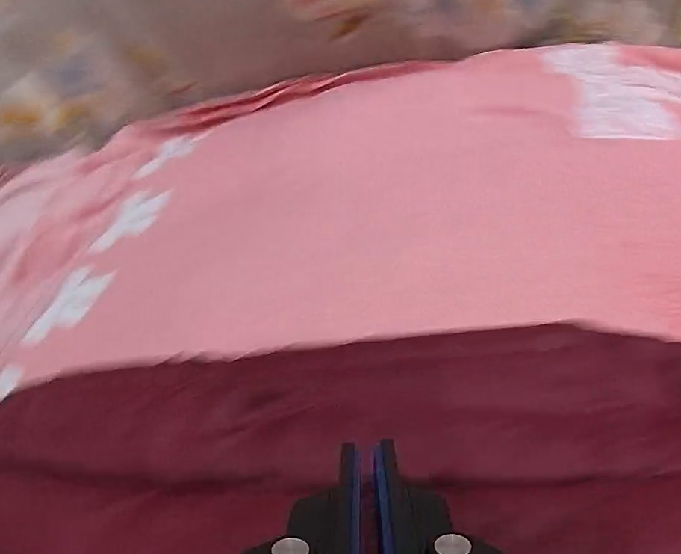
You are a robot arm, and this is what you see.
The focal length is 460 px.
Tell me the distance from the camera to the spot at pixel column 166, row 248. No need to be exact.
roughly 443 millimetres
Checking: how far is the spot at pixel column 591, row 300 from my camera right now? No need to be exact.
roughly 226 millimetres
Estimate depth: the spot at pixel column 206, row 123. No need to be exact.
roughly 645 millimetres
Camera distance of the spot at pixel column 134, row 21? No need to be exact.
roughly 527 millimetres
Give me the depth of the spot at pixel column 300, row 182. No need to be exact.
roughly 446 millimetres
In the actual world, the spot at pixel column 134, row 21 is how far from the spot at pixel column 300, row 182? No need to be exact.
roughly 376 millimetres
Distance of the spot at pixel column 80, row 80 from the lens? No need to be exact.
roughly 598 millimetres
